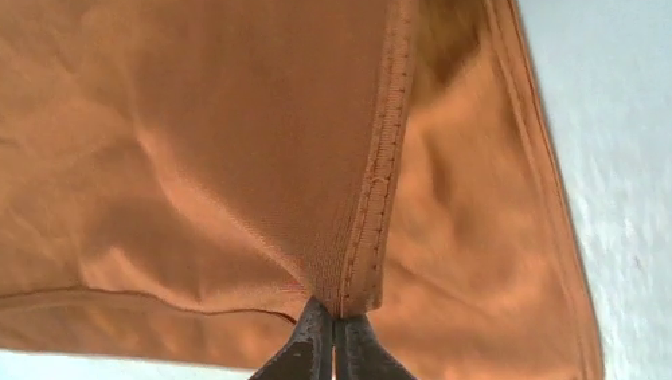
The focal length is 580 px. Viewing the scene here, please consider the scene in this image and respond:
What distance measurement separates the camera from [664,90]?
154 millimetres

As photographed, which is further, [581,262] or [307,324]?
[581,262]

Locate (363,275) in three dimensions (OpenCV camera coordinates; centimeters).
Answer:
(0.7, 2.1, 13.8)

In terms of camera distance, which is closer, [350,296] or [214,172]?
[350,296]

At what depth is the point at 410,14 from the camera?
0.16m

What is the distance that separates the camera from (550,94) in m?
0.17

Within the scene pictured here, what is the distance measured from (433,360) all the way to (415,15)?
15.4 cm

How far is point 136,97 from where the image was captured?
0.766 feet

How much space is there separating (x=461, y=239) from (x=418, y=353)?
71 millimetres

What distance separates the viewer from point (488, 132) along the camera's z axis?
18.2cm

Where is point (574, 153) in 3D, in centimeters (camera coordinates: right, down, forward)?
(7.1, -1.1, 17.4)

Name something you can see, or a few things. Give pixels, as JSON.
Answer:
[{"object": "stitched hem", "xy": [376, 157]}]

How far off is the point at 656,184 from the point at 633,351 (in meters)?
0.07

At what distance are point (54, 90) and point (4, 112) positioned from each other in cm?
3.9

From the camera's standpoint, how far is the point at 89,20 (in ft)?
0.74

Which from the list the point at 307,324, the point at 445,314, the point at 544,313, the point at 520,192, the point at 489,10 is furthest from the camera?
the point at 445,314

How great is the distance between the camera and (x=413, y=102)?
187mm

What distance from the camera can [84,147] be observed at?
0.869 feet
